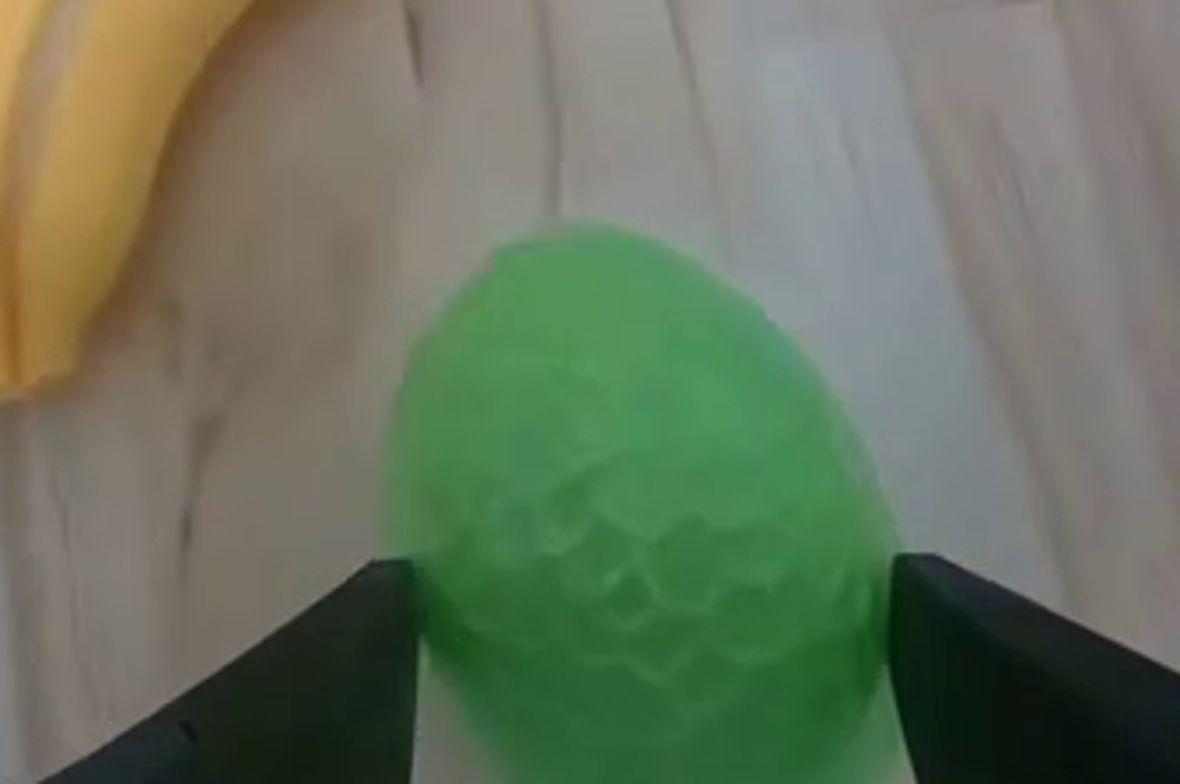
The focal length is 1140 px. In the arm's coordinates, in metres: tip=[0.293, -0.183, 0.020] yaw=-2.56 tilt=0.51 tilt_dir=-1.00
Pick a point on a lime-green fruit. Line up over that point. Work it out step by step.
Lime-green fruit: pixel (639, 523)
Spot straight below the gripper: (660, 598)
Error right in the picture ≈ -0.003 m
Error up in the picture ≈ 0.007 m
Picture right, in the arm's axes = (cos(yaw), sin(yaw)) = (cos(-2.56), sin(-2.56)) = (-0.836, -0.549)
Picture up, in the arm's axes = (-sin(yaw), cos(yaw)) = (0.549, -0.836)
Move = error right * picture right + error up * picture up = -0.003 * (-0.836, -0.549) + 0.007 * (0.549, -0.836) = (0.006, -0.004) m
Goal = tip + move = (0.293, -0.183) + (0.006, -0.004) = (0.299, -0.187) m
Distance to move = sqrt(0.006^2 + (-0.004)^2) = 0.007 m
Already lined up (within 0.02 m)? 0.007 < 0.02, so yes
